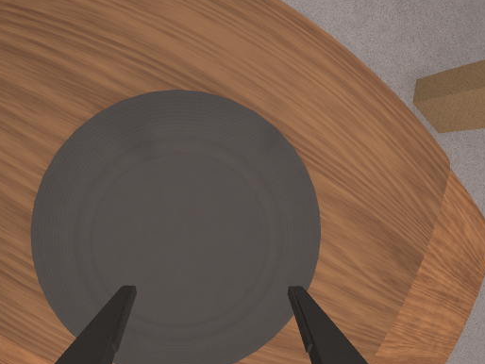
Operator: Estimate how far the plate at pixel x=177, y=229 sits to the left or right of the gripper tips.
[1] left: 0.028 meters [2] right: 0.028 meters
Robot: 1
Operator: From the wrist camera view, is point x=159, y=28 on the gripper's left side?
[1] No [2] Yes
Robot: 2
Operator: What distance is point x=210, y=136 from the robot's fingertips?
[1] 0.130 meters [2] 0.082 meters
Robot: 1
Operator: How far is it, along the gripper's heading, from the fingertips to the plate at pixel x=177, y=229?
[1] 0.145 meters [2] 0.092 meters
Robot: 2
